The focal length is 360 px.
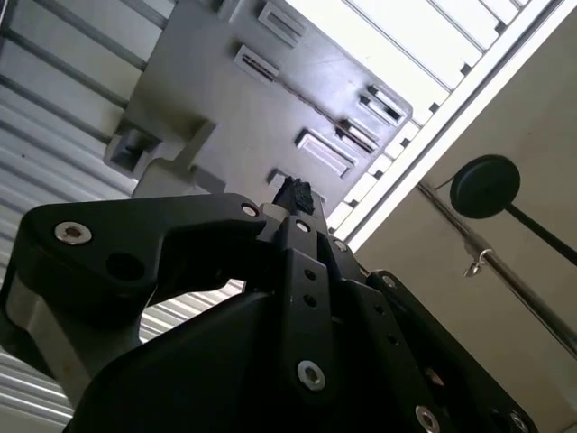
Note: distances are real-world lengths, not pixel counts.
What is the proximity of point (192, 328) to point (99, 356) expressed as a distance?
0.017 meters

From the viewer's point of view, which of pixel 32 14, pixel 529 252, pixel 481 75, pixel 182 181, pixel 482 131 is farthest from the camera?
pixel 529 252

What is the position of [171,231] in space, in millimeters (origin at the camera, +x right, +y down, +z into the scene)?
(-28, 4, 85)

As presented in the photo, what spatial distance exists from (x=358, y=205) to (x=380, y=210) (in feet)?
0.081

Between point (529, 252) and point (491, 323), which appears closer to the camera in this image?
point (529, 252)

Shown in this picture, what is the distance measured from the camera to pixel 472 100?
1.080 ft

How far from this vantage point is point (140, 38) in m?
0.296

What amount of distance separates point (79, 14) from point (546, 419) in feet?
8.687

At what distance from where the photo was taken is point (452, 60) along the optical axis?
31.3 cm

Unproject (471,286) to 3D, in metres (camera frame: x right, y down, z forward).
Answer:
(0.758, 0.292, 1.463)

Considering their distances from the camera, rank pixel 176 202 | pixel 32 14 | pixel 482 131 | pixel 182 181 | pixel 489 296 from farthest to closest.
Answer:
pixel 489 296
pixel 482 131
pixel 32 14
pixel 182 181
pixel 176 202

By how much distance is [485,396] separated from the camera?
0.081 m

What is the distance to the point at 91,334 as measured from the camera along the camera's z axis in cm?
6.5

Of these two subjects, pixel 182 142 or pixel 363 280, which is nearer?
pixel 363 280

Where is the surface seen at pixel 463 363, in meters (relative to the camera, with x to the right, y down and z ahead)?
(0.044, 0.037, 0.089)

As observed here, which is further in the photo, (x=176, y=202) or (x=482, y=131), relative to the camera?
(x=482, y=131)

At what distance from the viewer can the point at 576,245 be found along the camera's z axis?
138.5cm

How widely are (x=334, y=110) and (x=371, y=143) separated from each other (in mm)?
47

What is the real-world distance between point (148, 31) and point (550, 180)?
1.398m

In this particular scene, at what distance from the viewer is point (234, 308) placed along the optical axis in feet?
0.263

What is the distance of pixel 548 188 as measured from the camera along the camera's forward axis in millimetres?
1249

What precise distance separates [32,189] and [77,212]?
0.349m

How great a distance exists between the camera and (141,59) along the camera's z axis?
0.995 feet
